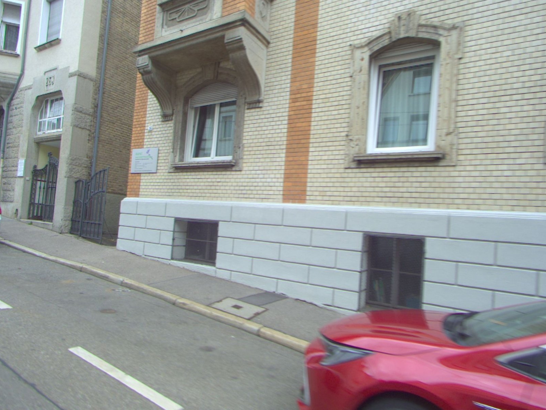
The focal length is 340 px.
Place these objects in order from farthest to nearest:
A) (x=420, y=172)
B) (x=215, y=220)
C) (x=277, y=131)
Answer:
(x=215, y=220) > (x=277, y=131) > (x=420, y=172)

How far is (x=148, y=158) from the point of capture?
8.46 m

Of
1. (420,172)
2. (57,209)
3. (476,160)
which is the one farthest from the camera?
(57,209)

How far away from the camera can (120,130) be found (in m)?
11.9

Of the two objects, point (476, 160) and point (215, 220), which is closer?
point (476, 160)

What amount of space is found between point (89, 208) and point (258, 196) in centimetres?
661

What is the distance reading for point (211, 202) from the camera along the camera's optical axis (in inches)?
284

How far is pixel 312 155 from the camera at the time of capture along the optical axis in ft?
20.0

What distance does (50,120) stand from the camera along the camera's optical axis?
39.3 feet

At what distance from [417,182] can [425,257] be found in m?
1.10

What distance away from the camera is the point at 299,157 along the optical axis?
6232mm

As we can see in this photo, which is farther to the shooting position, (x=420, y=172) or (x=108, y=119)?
(x=108, y=119)

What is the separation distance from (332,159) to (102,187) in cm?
704

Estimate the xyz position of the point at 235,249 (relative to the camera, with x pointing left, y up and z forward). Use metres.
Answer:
(0.75, -0.85, 6.72)

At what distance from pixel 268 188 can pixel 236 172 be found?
840 millimetres

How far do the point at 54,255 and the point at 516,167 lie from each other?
9.01 m

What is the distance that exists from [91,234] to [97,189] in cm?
184

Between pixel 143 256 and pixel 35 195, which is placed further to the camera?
pixel 35 195

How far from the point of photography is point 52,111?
12.0 metres

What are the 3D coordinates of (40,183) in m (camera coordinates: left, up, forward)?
(8.51, 0.73, 12.43)

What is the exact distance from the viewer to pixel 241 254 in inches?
261

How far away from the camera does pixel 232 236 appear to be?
678 cm

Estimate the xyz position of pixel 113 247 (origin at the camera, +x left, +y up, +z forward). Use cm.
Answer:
(433, -111, 915)
